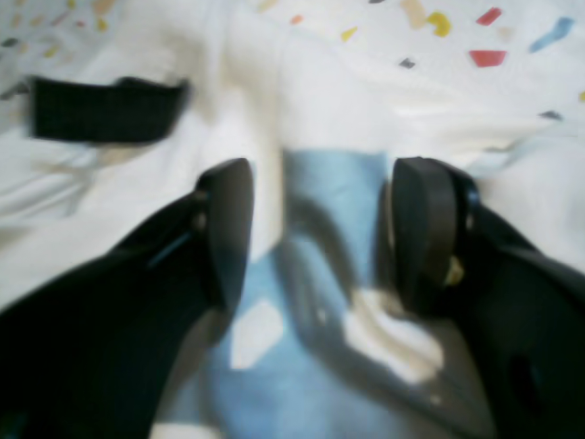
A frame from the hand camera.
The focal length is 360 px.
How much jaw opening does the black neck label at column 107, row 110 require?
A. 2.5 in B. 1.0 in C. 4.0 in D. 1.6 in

B.

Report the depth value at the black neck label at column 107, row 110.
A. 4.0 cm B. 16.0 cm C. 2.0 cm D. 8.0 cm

B.

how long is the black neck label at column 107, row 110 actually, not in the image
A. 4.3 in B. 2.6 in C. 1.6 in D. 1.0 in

B.

